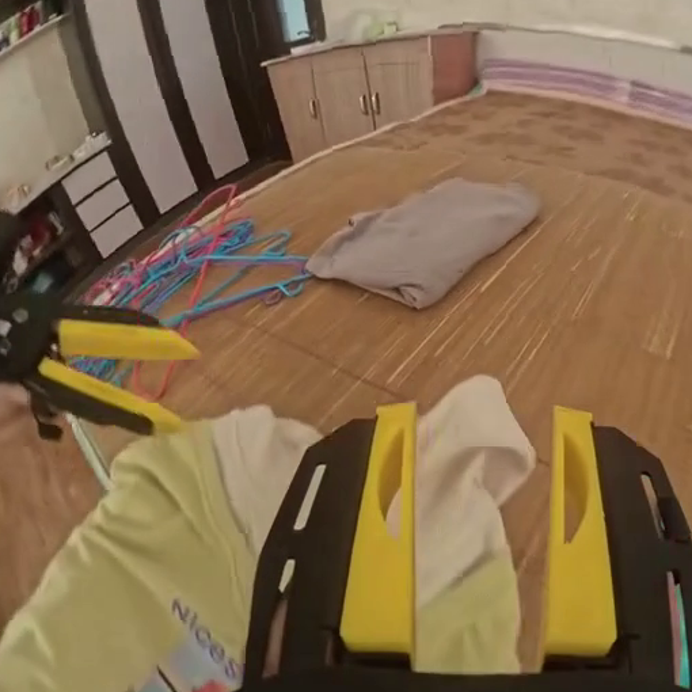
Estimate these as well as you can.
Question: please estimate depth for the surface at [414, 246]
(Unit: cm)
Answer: Depth: 59.9 cm.

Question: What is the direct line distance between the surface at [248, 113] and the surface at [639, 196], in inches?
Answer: Around 133.8 in.

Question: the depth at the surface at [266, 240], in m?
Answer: Somewhere near 0.839 m.

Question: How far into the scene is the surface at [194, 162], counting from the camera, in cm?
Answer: 313.2 cm from the camera.

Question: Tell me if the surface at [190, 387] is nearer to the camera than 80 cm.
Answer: Yep.

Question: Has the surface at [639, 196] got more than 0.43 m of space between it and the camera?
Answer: Yep.

